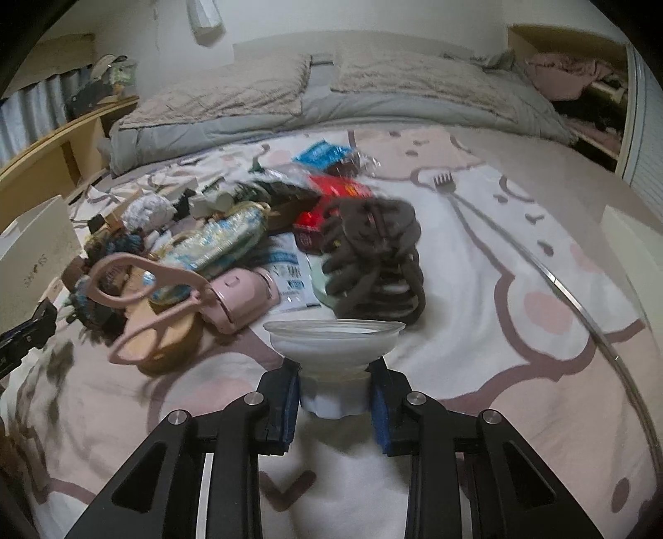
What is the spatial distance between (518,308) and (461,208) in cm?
14.1

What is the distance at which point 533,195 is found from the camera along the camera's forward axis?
0.894 feet

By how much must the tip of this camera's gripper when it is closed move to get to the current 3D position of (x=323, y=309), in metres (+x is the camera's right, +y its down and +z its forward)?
(-0.008, -0.021, 0.036)

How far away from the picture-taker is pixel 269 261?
0.640 ft

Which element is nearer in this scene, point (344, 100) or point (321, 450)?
point (321, 450)

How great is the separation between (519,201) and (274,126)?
0.683m

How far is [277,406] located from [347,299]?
75 mm

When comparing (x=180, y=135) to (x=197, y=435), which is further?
(x=180, y=135)

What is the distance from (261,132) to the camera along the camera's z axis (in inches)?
25.53

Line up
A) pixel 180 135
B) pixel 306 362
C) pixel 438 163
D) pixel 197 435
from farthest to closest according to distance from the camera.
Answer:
pixel 180 135, pixel 438 163, pixel 306 362, pixel 197 435

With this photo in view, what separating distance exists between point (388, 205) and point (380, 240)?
25mm

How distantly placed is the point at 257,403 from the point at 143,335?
12.1cm

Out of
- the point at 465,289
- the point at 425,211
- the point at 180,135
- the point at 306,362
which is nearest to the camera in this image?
the point at 306,362

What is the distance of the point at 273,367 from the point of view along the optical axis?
135mm

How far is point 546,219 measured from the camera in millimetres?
217

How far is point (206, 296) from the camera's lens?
13.9 cm

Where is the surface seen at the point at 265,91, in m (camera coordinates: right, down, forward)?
(-0.216, -0.608, 0.612)

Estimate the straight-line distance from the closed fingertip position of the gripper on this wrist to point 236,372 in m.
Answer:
0.058

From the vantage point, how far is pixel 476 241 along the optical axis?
0.203 m

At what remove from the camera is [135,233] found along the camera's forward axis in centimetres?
19.1

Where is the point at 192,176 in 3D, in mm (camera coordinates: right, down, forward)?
(-262, -201, 389)

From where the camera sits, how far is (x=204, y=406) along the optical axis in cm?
11.7

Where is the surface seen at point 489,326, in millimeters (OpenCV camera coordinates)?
(100, 26, 141)

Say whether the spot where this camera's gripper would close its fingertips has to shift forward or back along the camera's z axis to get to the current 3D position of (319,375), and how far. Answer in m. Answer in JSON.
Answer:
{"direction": "back", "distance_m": 0.040}

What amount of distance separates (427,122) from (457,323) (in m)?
0.765

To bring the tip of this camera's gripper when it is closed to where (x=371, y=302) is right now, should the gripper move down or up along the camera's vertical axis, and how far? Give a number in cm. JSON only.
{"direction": "up", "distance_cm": 2.7}

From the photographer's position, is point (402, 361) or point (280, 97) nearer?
point (402, 361)
